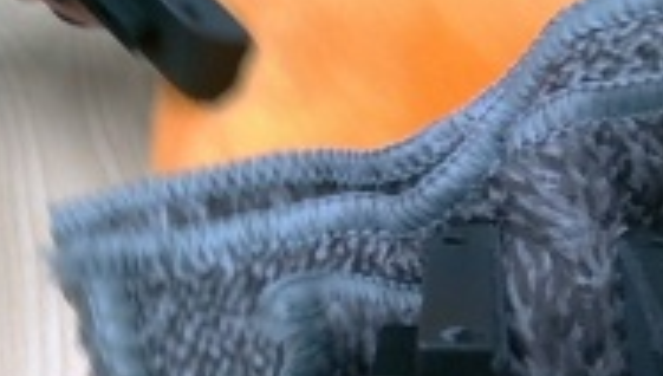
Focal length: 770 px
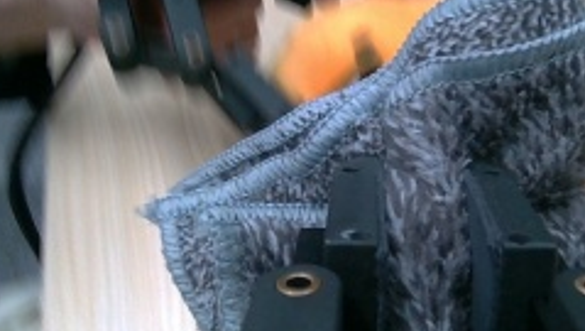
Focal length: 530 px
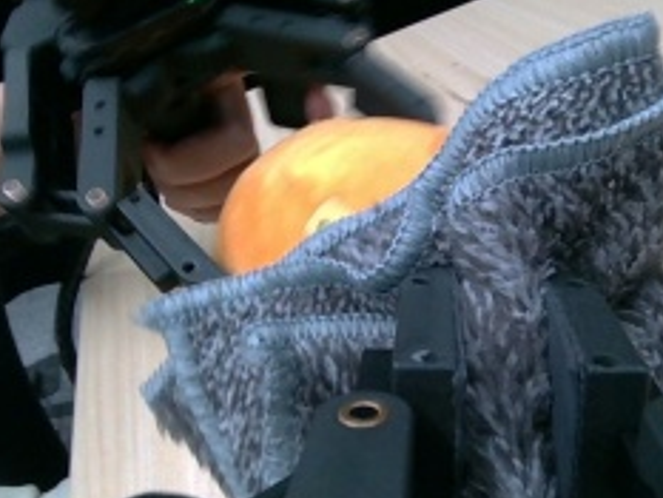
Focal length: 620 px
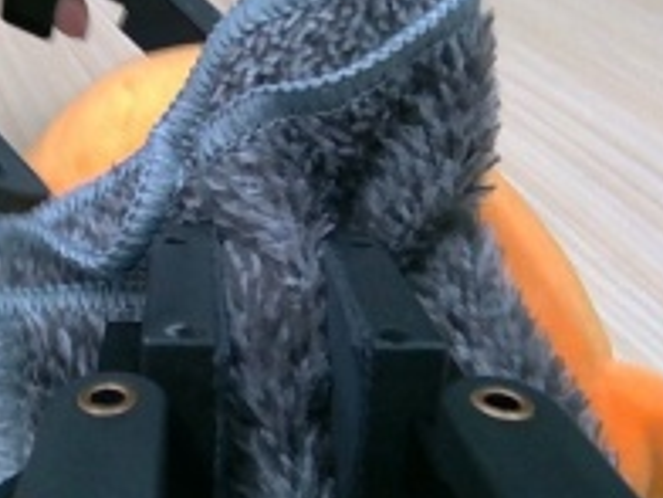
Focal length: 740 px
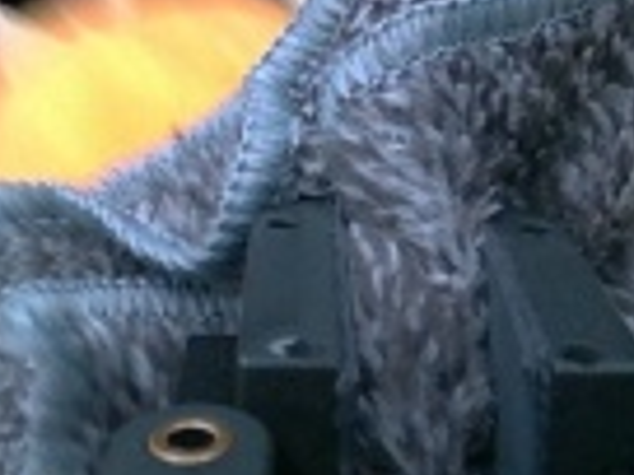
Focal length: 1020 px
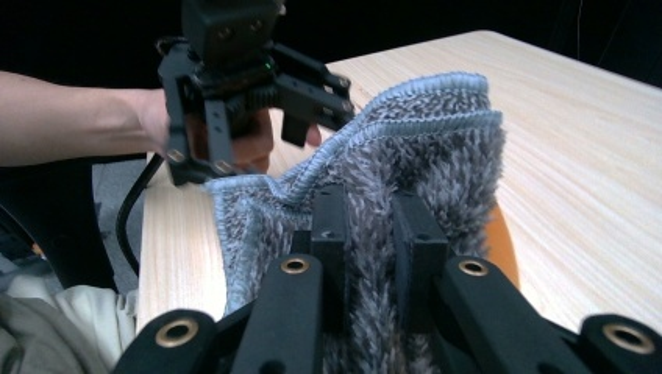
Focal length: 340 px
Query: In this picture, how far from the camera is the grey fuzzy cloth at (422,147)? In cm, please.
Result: around 9.5 centimetres
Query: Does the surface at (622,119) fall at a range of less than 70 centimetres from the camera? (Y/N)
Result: Y
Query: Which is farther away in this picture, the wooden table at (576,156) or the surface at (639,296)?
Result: the wooden table at (576,156)
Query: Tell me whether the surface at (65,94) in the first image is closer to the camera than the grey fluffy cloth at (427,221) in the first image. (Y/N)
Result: N
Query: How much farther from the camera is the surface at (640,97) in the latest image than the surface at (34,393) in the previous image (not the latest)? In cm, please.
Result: 30.4 centimetres
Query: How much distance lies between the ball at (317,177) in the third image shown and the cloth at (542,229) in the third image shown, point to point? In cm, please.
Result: around 7.3 centimetres
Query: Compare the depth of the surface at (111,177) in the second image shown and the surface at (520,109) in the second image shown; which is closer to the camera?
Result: the surface at (520,109) in the second image shown
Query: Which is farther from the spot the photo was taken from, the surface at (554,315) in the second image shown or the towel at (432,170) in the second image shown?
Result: the towel at (432,170) in the second image shown
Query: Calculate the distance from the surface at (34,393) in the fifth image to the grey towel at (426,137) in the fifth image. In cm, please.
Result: around 4.5 centimetres
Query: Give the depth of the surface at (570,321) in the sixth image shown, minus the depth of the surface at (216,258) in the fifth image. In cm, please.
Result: 10.9 centimetres
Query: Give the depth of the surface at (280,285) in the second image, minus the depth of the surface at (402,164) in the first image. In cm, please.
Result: -4.1 centimetres
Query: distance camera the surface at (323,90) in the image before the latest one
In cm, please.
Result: around 9.9 centimetres
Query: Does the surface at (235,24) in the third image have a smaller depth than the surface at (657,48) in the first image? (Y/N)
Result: N
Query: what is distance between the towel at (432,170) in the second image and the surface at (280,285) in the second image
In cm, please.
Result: around 3.6 centimetres
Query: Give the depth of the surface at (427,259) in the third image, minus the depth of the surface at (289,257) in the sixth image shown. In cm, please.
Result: 2.8 centimetres
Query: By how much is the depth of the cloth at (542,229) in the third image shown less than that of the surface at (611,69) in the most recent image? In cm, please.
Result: 117.0 centimetres
